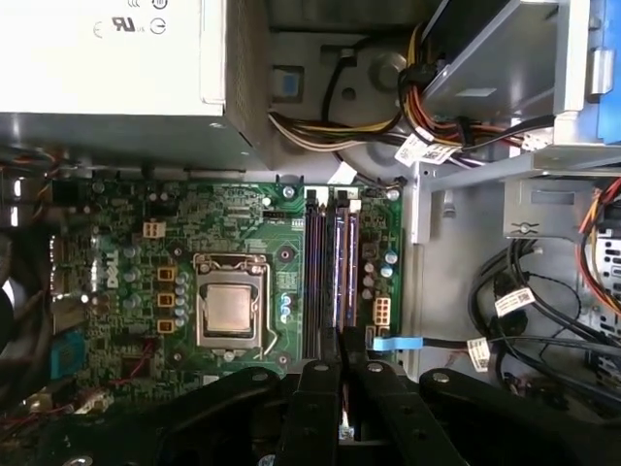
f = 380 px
how wide would u say the square silver processor located at (229, 301) is -> about 3.0 centimetres
how far between the motherboard located at (197, 282) and the square silver processor located at (229, 301) -> about 2.6 centimetres
